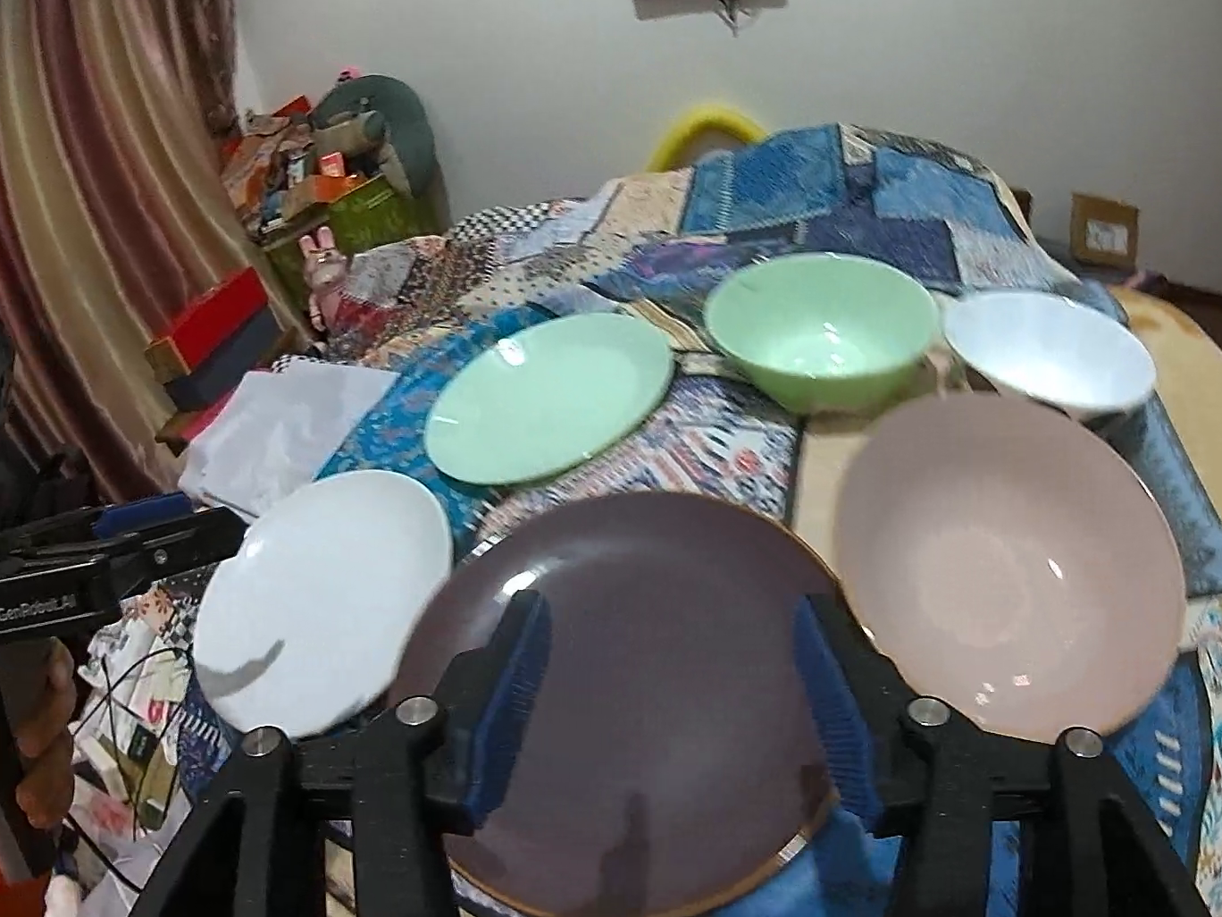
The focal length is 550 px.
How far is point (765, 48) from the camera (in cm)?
118.2
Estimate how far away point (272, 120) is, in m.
1.34
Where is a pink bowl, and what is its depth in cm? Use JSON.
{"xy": [1010, 559], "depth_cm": 22.0}
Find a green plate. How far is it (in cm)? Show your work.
Pixel: (550, 398)
Edge pixels: (433, 463), (661, 333)
Size in pixels = √((661 − 433)² + (463 − 333)²) = 262 px
Real size ≈ 18.7 cm
Distance from the camera = focal length × real size / size in pixels = 550 × 18.7 / 262 = 39.3 cm
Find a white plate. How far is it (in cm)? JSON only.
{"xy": [322, 603], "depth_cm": 28.2}
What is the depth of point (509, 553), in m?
0.26
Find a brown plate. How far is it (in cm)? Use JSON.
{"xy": [648, 702], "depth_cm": 20.5}
